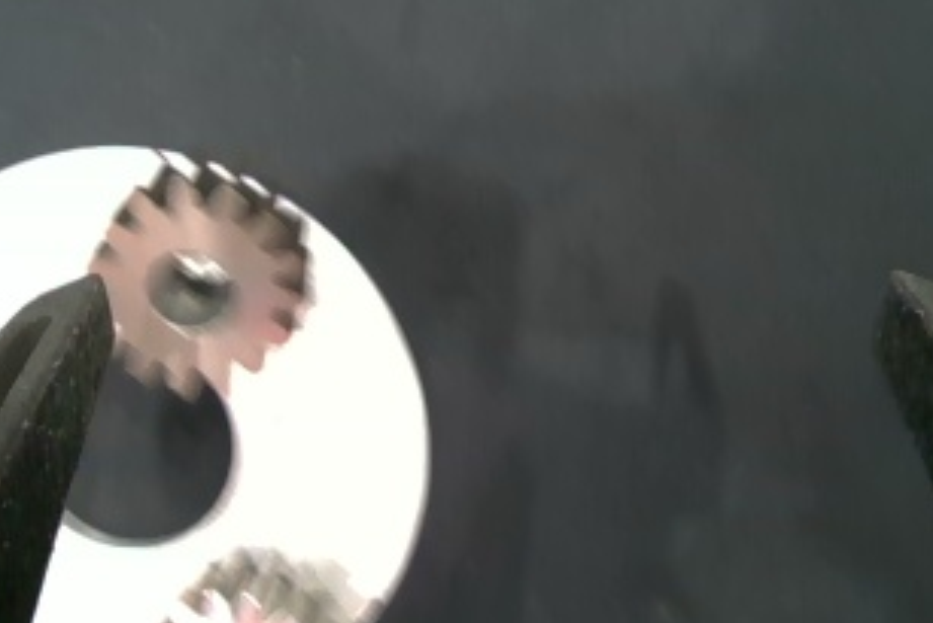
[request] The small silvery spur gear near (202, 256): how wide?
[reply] 3.8 cm.
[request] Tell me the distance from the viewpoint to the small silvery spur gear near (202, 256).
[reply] 18.5 cm.
